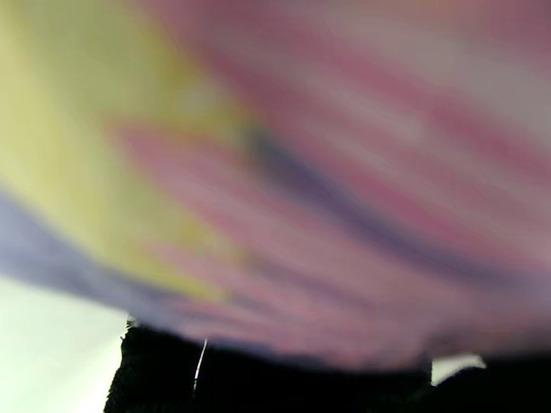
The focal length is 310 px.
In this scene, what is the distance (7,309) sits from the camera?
1.509 feet

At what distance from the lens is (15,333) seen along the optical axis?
45.0 centimetres

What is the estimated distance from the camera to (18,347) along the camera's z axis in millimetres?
445

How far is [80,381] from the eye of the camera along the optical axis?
0.446 meters

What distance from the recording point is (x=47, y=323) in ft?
1.514

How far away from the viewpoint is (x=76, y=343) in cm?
45.9

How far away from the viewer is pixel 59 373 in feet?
1.455
